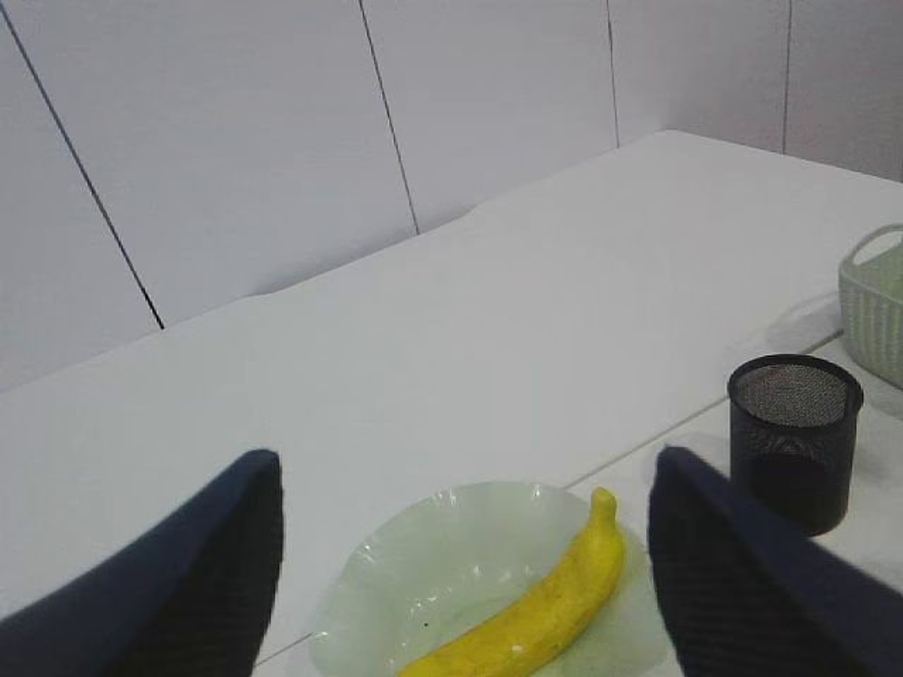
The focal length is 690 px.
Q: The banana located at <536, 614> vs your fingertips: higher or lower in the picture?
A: Lower
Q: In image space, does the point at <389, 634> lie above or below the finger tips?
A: Below
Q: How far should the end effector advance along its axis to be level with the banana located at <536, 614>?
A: 24.8 centimeters
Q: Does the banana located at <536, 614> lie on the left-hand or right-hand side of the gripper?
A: Right
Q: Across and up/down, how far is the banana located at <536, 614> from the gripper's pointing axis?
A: Right by 5.0 centimeters, down by 26.7 centimeters
